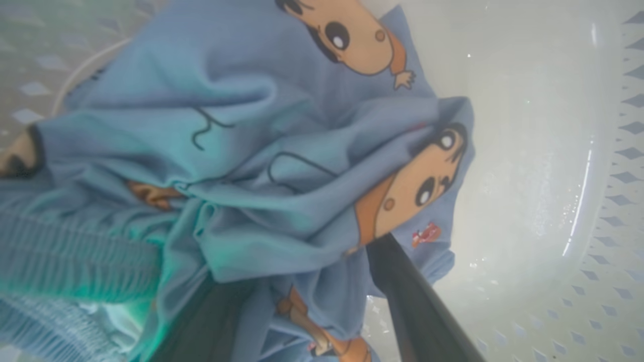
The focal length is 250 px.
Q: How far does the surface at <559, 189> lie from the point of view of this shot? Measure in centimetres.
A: 13.2 cm or so.
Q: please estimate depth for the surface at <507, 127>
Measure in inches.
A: Maybe 4.8 in.
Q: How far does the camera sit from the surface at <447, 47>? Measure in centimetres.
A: About 10.9 cm.
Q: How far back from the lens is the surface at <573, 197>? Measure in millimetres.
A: That's 134 mm.
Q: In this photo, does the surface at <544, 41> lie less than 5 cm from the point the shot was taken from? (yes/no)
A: No
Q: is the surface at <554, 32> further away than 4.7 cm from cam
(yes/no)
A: Yes
